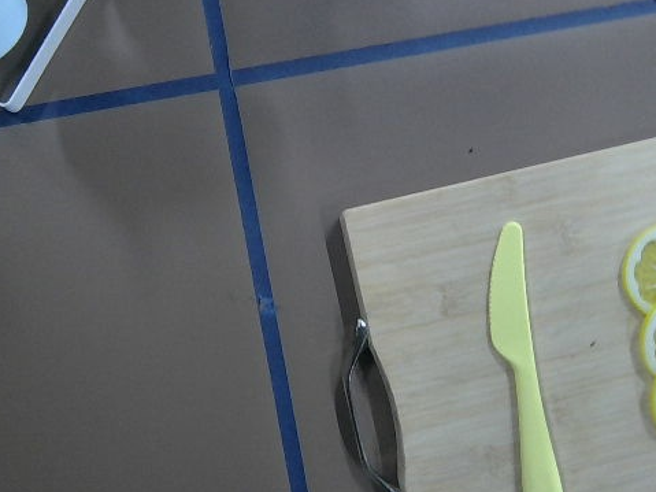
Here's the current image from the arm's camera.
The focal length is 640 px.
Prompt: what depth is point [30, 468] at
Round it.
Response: Roughly 36cm.

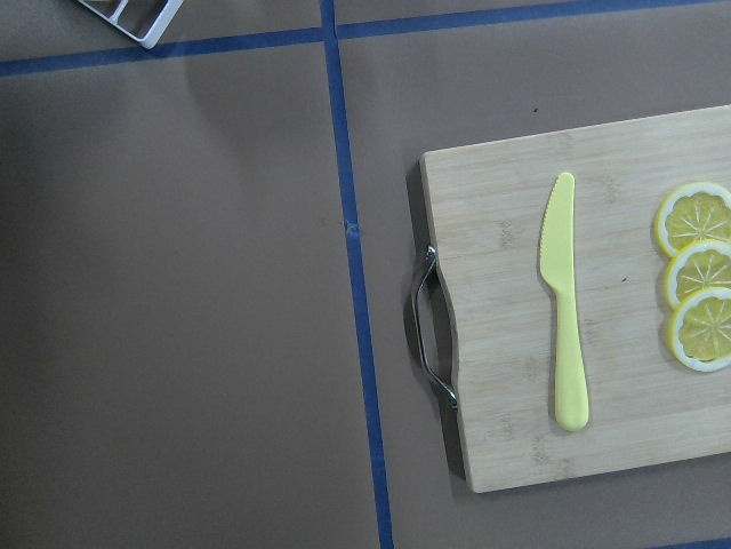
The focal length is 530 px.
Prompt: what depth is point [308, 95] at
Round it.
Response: Roughly 37cm.

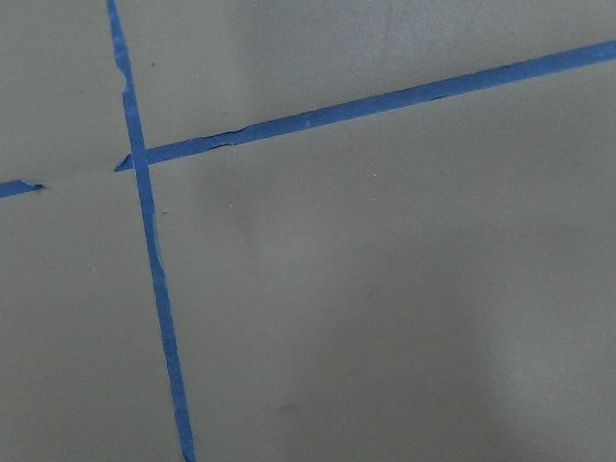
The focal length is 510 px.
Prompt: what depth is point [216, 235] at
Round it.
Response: Roughly 32cm.

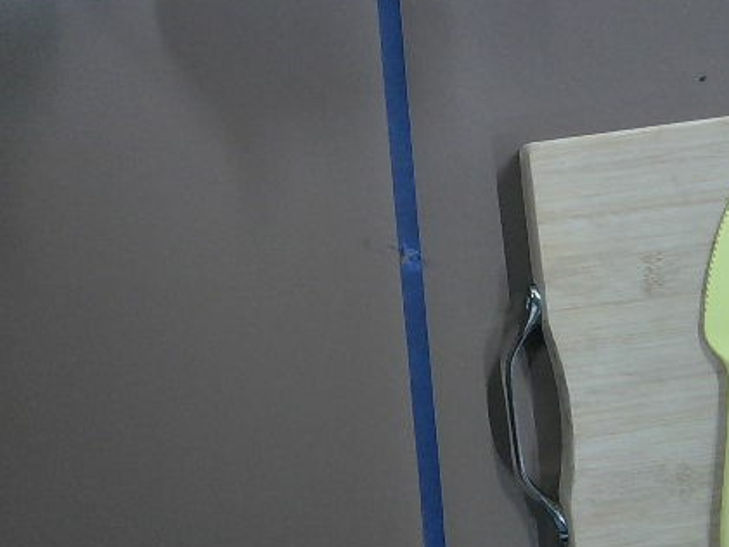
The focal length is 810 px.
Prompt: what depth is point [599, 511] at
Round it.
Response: Roughly 35cm.

